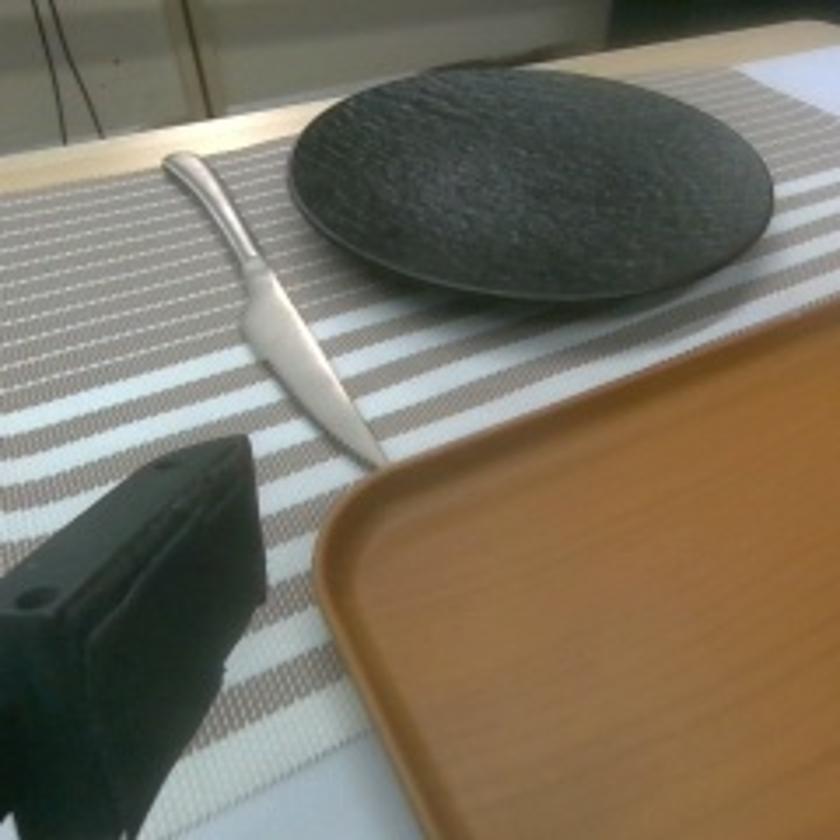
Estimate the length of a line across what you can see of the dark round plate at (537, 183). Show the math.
True size ~ 19.9 cm
Opposite edges: (292, 185), (771, 185)
Size in pixels = 771 - 292 = 479 px
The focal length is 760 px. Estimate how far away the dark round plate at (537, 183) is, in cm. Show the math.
Depth = focal length * true size / size in pixels = 760 * 19.9 / 479 = 31.6 cm
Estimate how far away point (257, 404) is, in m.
0.244
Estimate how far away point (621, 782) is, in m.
0.164
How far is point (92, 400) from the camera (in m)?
0.240
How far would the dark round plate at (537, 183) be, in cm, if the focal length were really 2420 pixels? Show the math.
Depth = focal length * true size / size in pixels = 2420 * 19.9 / 479 = 100.5 cm
